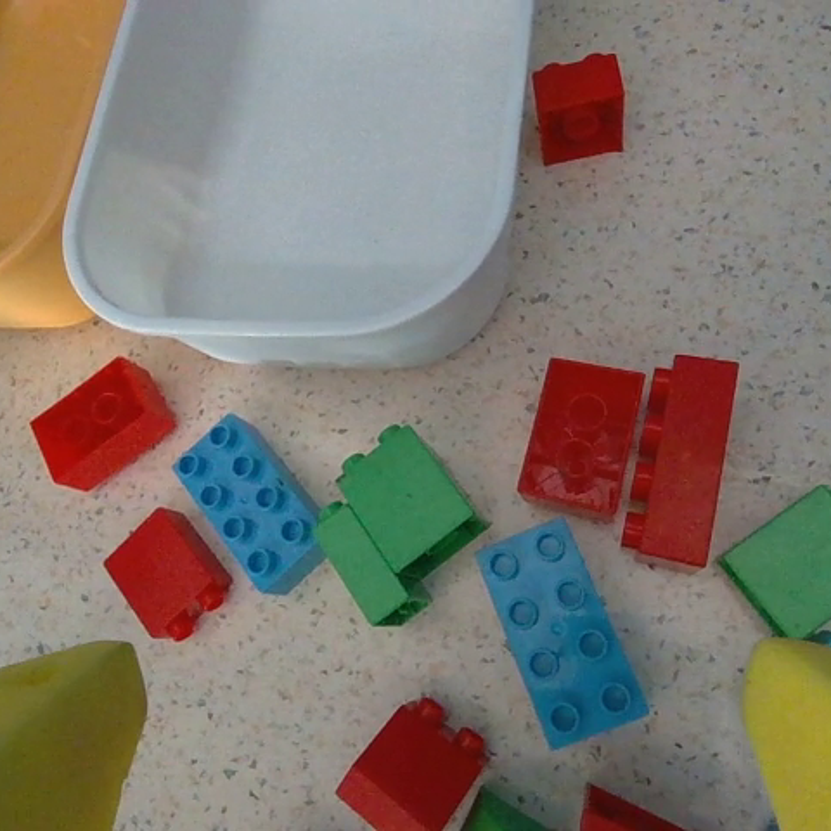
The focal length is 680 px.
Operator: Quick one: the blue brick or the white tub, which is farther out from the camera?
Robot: the white tub
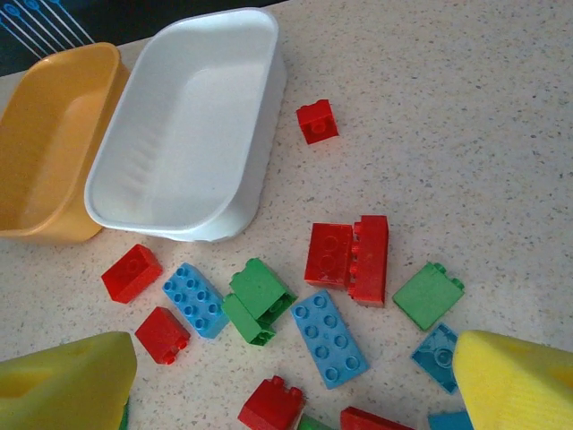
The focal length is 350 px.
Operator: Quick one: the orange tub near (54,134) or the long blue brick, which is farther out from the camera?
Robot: the orange tub
